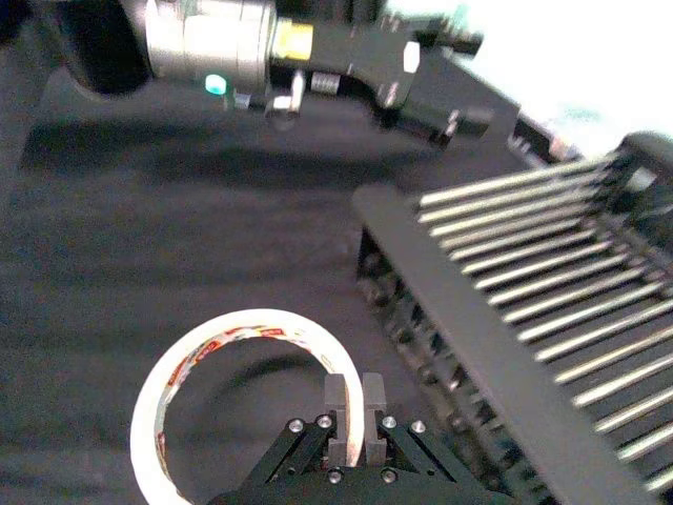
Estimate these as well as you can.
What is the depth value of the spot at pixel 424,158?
43.5 centimeters or so.
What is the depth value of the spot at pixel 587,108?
43.7 centimeters or so.
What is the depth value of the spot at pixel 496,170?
42.5 centimeters or so.
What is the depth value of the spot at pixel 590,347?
27.6 centimeters or so.
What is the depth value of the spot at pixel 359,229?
34.6 centimeters or so.
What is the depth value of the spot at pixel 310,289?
29.8 centimeters or so.
